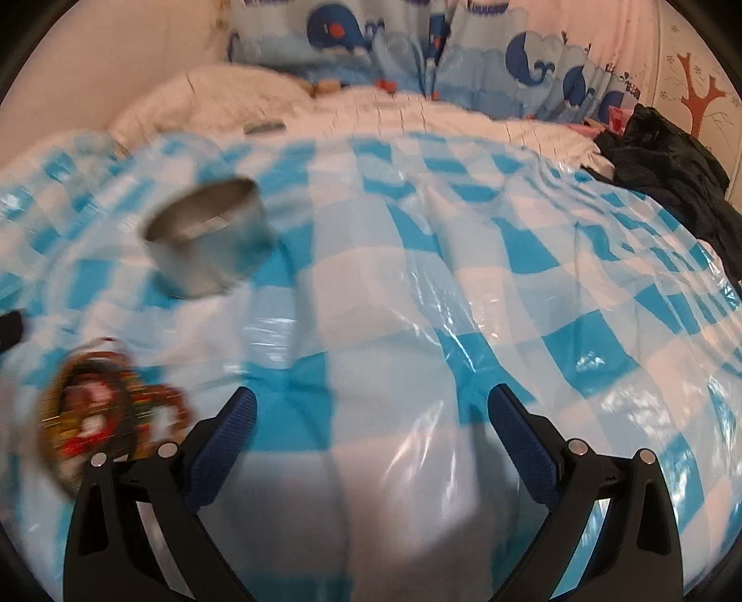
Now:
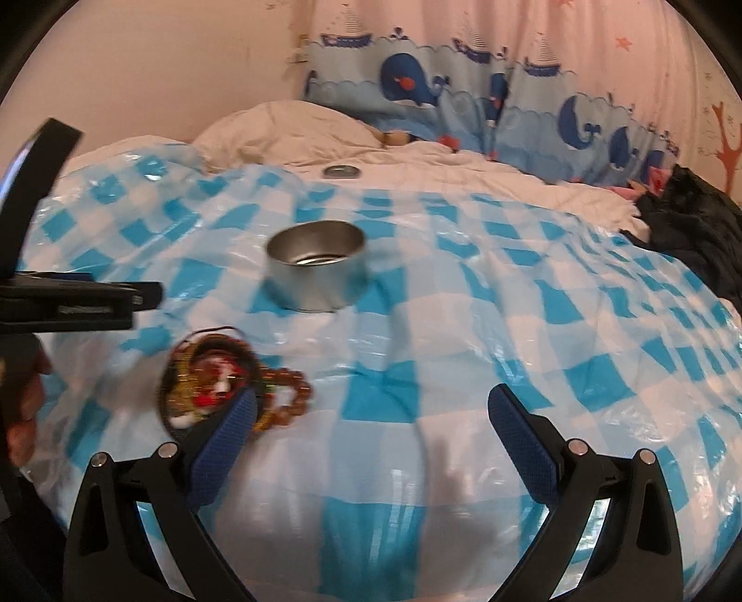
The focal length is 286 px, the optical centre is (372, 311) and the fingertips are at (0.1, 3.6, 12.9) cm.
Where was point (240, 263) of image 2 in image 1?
[132, 251]
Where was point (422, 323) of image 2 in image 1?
[332, 294]
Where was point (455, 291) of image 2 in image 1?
[380, 242]
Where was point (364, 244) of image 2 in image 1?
[255, 197]
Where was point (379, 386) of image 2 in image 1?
[281, 392]
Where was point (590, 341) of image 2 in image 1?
[574, 295]
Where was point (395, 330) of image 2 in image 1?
[300, 308]
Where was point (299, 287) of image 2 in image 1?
[182, 268]
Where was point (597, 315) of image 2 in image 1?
[576, 259]
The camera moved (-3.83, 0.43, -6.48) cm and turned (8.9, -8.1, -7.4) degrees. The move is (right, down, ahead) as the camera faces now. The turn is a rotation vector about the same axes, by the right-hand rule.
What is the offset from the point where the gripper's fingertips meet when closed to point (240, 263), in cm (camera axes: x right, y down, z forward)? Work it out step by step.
In image 1: (132, 251)
Lens distortion: too large to triangulate
Depth by eye: about 29.4 cm
Right of the camera: about -14.8 cm
Down from the camera: about -5.4 cm
From the fingertips = (right, down, depth) - fingertips = (-14.8, -5.4, 29.4) - (0.1, 3.6, 12.9) = (-14.9, -9.0, 16.5) cm
Is that point where the fingertips would close? no
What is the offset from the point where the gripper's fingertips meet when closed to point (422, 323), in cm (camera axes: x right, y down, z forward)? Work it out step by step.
In image 1: (332, 294)
Lens distortion: small
Without the rotation = (332, 294) rotated by (-8.9, 8.1, 7.4) degrees = (372, 336)
Shift in x = 372 - 422 = -50 px
Pixels from centre = 372 - 372 = 0 px
Depth = (focal length * move right - pixels from centre * move ahead) / shift = (286 * (-3.83) - 0 * (-6.48)) / (-50) = (-1095.38 - 0) / (-50) = -1095.38 / (-50) = 21.9 cm
Right of the camera = (x - centre x) * depth / focal length = (422 - 372) * 21.9 / 286 = 3.8 cm
Down from the camera = (y - centre y) * depth / focal length = (323 - 311) * 21.9 / 286 = 0.9 cm
From the fingertips = (right, down, depth) - fingertips = (3.8, 0.9, 21.9) - (0.1, 3.6, 12.9) = (3.7, -2.7, 9.0) cm
Is that point where the fingertips would close? no
